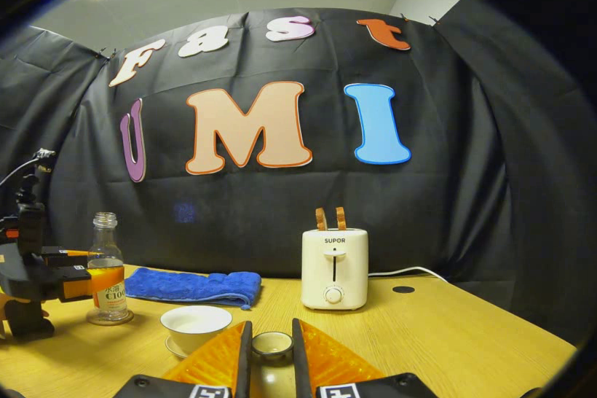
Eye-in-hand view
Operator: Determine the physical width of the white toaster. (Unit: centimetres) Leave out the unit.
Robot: 12.6
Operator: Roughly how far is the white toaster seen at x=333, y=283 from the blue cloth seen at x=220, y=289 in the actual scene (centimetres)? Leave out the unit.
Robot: 23.4
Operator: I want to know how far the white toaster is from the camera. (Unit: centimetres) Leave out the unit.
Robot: 40.4
